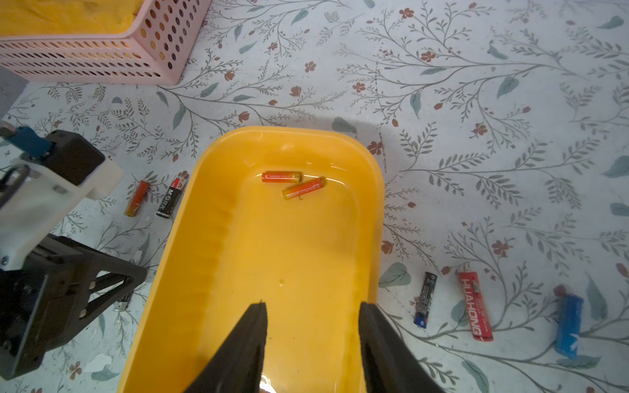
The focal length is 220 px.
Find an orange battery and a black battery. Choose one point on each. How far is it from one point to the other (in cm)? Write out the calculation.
Orange battery: at (306, 187), depth ≈ 23.3 cm
Black battery: at (422, 306), depth ≈ 18.6 cm
Gap across the image ≈ 13.7 cm
Depth gap = 23.3 - 18.6 = 4.7 cm
Distance = sqrt(gap across the image^2 + depth gap^2) = sqrt(13.7^2 + 4.7^2) = 14.5 cm
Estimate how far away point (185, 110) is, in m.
0.312
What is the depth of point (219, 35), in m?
0.347
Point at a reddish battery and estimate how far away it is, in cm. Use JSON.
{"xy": [477, 313], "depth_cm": 17.4}
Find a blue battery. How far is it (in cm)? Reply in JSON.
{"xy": [568, 329], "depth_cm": 16.5}
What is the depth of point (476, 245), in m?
0.200
